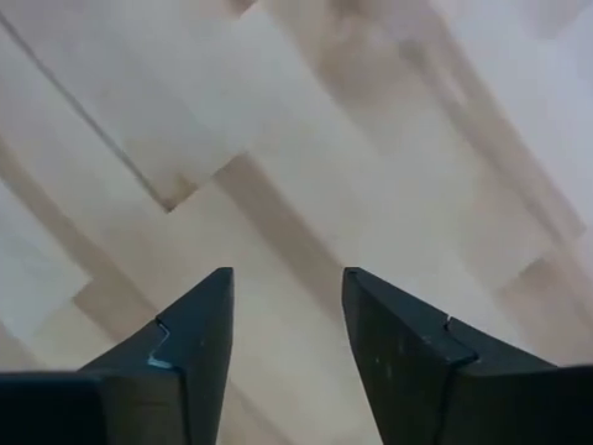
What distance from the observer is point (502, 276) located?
0.653 feet

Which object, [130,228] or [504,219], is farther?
[504,219]

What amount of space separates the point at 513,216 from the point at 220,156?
0.455ft

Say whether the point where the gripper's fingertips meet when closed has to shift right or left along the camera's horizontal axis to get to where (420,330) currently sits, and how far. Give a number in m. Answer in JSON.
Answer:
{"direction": "right", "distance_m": 0.021}

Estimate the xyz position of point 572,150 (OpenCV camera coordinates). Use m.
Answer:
(0.128, -0.034, 0.198)

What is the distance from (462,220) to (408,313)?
12.8 cm

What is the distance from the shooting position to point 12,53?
0.155 meters

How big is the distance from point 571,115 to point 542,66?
27mm

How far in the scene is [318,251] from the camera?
18.4cm

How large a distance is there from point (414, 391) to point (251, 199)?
120 mm

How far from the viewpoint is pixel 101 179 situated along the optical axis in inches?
6.53

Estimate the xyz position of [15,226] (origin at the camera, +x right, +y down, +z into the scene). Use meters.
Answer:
(-0.121, 0.002, 0.162)

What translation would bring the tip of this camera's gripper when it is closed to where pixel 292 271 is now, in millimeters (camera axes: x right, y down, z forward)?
(-3, 4, 73)

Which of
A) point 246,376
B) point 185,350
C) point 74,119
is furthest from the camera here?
point 246,376

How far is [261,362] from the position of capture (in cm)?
18.5

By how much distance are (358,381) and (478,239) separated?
3.43 inches

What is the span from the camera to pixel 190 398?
6.1 centimetres

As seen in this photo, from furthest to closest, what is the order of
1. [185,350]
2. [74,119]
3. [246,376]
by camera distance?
[246,376] > [74,119] > [185,350]

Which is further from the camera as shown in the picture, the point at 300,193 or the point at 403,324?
the point at 300,193

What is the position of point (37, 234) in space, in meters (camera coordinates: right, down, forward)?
(-0.112, 0.005, 0.163)

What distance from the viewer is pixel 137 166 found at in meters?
0.168

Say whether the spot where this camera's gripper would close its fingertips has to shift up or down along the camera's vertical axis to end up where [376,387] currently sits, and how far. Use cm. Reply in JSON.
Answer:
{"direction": "down", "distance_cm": 1.7}

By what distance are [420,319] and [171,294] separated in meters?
0.128

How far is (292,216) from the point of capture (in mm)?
181

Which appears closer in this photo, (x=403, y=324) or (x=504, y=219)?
(x=403, y=324)

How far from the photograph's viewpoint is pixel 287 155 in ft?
0.583

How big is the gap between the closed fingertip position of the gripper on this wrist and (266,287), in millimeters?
74
